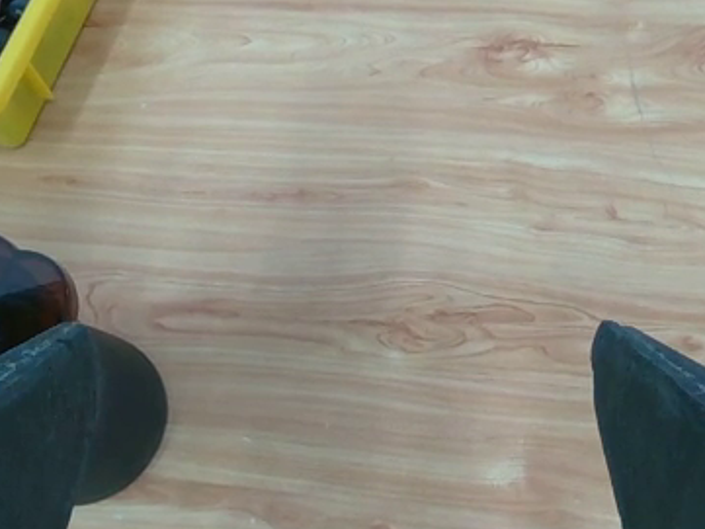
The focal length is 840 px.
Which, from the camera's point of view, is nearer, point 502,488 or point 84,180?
point 502,488

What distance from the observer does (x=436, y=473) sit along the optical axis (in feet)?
1.37

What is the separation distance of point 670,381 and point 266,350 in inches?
13.87

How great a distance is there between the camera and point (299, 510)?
1.362 ft

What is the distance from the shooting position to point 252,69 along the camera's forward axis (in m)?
0.54

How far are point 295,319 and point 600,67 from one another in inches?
9.47

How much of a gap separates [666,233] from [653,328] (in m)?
0.06

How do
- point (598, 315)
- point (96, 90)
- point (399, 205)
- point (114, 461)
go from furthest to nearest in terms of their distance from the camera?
point (96, 90), point (399, 205), point (598, 315), point (114, 461)

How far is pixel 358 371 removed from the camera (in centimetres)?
44.2

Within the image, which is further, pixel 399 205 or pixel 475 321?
pixel 399 205

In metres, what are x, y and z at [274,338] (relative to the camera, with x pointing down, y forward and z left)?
(0.040, 0.455, 0.042)

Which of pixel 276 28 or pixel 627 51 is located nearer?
pixel 627 51

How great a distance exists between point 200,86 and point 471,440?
0.28 metres

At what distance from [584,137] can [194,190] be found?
0.762 feet

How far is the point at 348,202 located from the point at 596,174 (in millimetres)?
142

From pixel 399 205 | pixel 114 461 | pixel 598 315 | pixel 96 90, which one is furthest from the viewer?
pixel 96 90

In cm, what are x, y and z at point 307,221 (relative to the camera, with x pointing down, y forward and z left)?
(-2.5, 48.3, 2.6)

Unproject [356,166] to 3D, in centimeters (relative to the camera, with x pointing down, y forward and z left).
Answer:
(-5.8, 49.5, -0.2)

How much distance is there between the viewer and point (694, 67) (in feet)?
1.64

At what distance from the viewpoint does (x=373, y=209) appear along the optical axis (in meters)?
0.48

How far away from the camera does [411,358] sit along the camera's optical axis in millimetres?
442

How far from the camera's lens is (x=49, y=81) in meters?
0.53

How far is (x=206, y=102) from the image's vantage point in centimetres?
52.7
